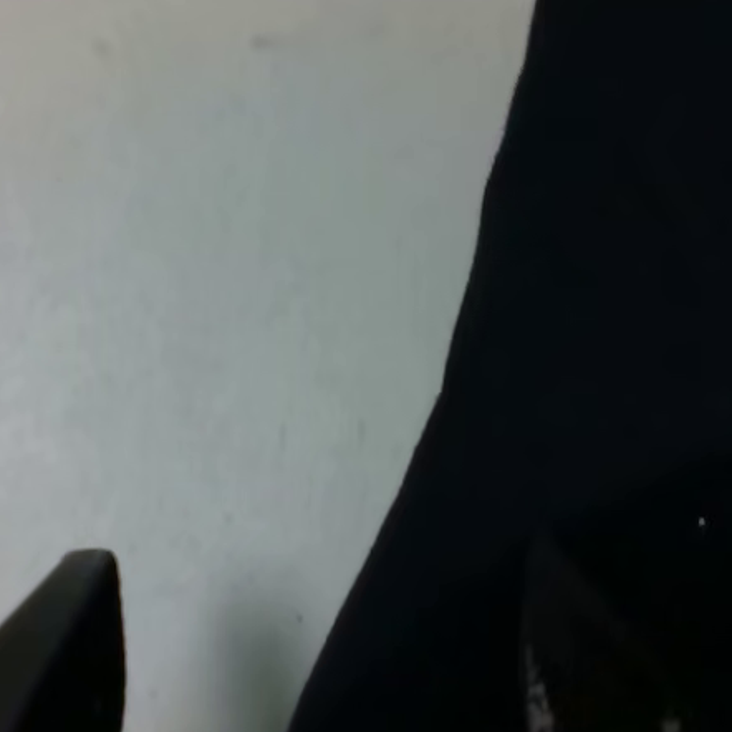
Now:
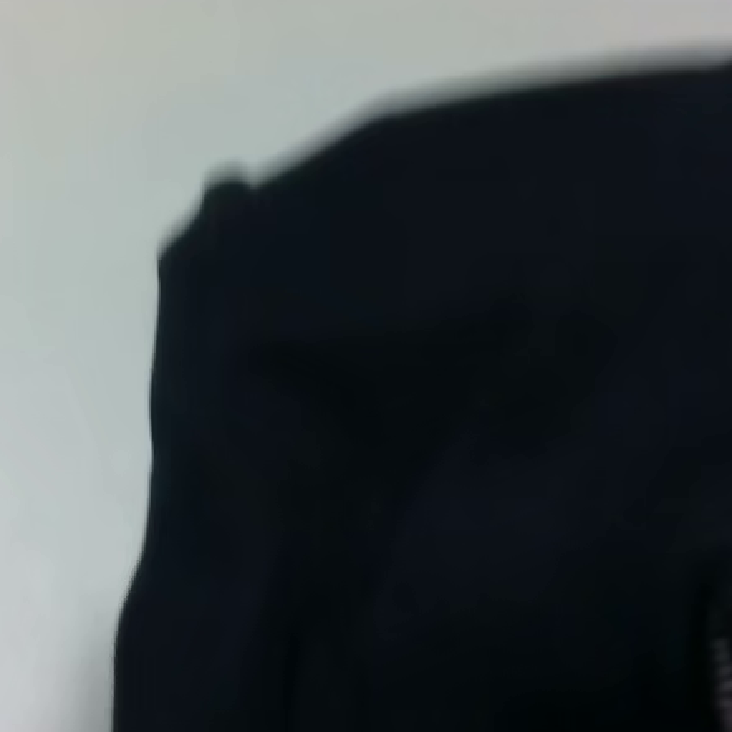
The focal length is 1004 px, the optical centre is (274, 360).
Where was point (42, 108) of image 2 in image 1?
out of view
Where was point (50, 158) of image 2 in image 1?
out of view
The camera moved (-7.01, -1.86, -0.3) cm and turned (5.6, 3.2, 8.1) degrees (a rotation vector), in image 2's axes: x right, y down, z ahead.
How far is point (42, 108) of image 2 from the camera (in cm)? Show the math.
In image 1: out of view, so can't triangulate
Depth by eye ≈ 20.4 cm
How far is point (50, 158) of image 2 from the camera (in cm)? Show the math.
In image 1: out of view, so can't triangulate
Depth by eye ≈ 20.3 cm
